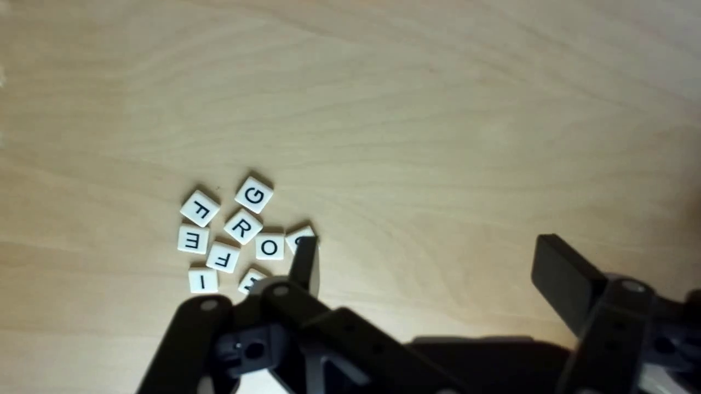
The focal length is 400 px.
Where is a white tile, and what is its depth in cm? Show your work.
Position in the image: (254, 195)
Endpoints: (241, 187), (266, 203)
Span in the image = sqrt((266 - 241)**2 + (203 - 187)**2) = 30 px
Actual span ~ 1.9 cm
Distance = focal length * actual span / span in the image = 400 * 1.9 / 30 = 25.3 cm
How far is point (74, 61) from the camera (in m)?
0.228
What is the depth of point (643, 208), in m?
0.289
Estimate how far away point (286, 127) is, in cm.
25.0
